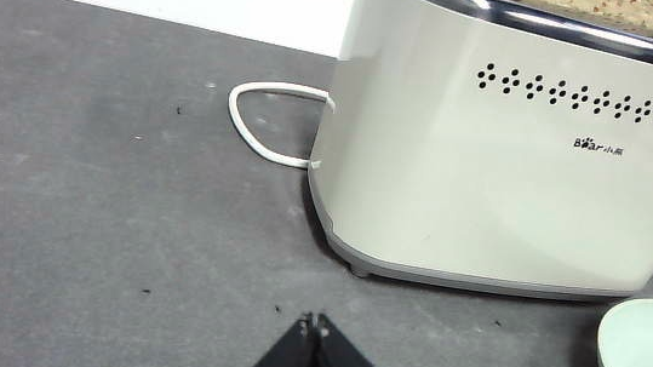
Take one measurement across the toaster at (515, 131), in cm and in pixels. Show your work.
Real size ≈ 17.3 cm
Endpoints: (472, 288), (550, 9)
Apparent size = sqrt((550 - 472)^2 + (288 - 9)^2) = 290 px
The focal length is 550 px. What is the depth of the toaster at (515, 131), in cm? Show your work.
Distance from the camera = focal length * real size / apparent size = 550 * 17.3 / 290 = 32.8 cm
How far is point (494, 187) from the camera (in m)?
0.316
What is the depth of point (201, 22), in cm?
74.5
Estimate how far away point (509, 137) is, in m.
0.298
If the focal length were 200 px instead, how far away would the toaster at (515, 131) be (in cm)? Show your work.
Distance from the camera = focal length * real size / apparent size = 200 * 17.3 / 290 = 11.9 cm
